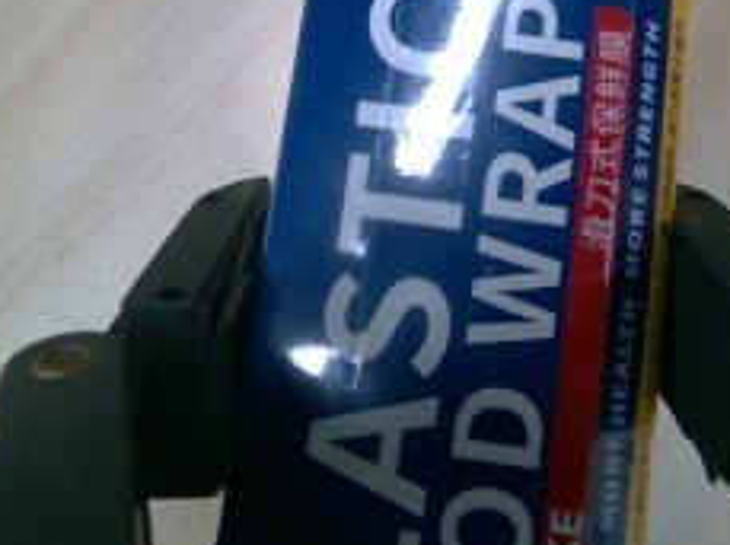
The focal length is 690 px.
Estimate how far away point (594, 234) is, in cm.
8.0
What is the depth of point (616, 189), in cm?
8.1
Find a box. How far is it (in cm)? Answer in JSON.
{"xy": [444, 422], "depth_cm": 7.6}
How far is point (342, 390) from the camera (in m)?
0.077
